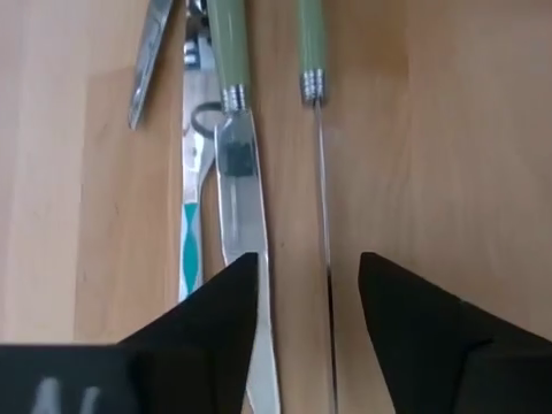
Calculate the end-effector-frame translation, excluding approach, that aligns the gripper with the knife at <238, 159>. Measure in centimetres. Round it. Left 2 centimeters; up 3 centimeters.
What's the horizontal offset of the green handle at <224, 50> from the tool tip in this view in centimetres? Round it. Left 3 centimeters.
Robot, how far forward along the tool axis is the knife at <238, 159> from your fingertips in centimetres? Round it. 4 centimeters.
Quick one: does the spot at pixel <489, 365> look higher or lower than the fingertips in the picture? Lower.
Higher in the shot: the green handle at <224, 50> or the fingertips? The green handle at <224, 50>.
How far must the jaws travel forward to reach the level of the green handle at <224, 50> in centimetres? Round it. 6 centimeters.
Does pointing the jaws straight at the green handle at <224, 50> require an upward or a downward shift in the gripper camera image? Up.
